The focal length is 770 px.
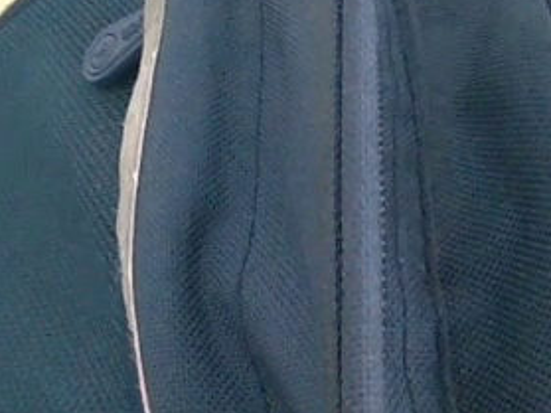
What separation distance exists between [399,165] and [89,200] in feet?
0.18

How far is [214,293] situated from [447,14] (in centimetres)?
6.0

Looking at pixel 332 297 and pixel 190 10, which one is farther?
pixel 190 10

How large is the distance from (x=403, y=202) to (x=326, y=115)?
0.02 meters

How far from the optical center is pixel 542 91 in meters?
0.11

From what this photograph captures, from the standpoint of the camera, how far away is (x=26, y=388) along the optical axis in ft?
0.44

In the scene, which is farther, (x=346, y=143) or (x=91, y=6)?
(x=91, y=6)

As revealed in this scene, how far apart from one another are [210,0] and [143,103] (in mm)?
22

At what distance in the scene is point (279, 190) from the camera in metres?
0.12

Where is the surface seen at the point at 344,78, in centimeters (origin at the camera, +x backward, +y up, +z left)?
(-10.0, 1.7, -0.9)

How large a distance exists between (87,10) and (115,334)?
66 mm

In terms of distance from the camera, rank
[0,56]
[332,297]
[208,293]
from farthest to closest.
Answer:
[0,56]
[208,293]
[332,297]

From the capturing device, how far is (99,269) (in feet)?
0.44

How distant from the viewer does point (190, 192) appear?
5.05 inches

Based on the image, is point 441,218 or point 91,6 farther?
point 91,6

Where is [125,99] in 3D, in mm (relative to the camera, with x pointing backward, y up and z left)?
(-143, 19, 27)

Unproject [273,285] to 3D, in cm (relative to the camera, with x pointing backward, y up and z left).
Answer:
(-11.4, -1.2, 0.0)

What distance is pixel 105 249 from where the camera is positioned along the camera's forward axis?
0.441 ft

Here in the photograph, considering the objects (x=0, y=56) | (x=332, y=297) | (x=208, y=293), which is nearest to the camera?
(x=332, y=297)

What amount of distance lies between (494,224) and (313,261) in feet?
0.09

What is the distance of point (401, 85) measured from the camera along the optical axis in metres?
0.12

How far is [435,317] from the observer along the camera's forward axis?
0.364 feet

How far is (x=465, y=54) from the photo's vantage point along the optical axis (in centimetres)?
12.2
